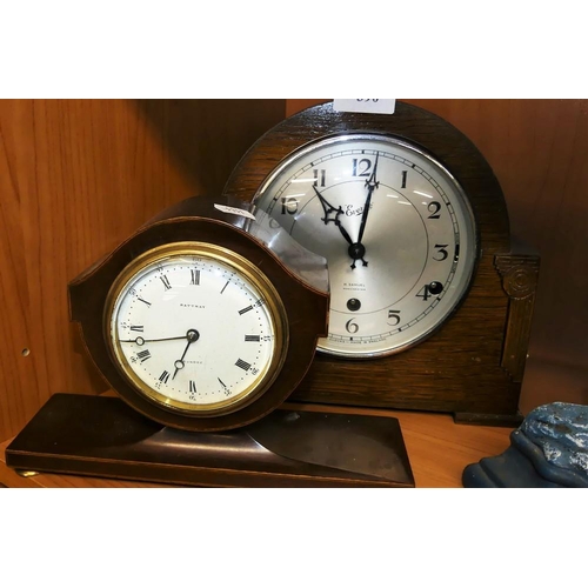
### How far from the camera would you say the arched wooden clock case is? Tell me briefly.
The camera is separated from the arched wooden clock case by 548mm.

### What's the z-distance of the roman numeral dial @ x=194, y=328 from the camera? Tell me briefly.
From the lens, the roman numeral dial @ x=194, y=328 is about 499mm away.

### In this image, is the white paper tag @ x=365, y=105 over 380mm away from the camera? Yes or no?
yes

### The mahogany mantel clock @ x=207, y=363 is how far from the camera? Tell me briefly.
The camera is separated from the mahogany mantel clock @ x=207, y=363 by 503mm.

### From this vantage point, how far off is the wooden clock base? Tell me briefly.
The depth of the wooden clock base is 508mm.

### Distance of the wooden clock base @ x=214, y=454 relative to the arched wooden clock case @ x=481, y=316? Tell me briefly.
Going straight from the arched wooden clock case @ x=481, y=316 to the wooden clock base @ x=214, y=454 covers 184mm.

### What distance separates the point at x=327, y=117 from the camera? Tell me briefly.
In this image, the depth of the point at x=327, y=117 is roughly 543mm.

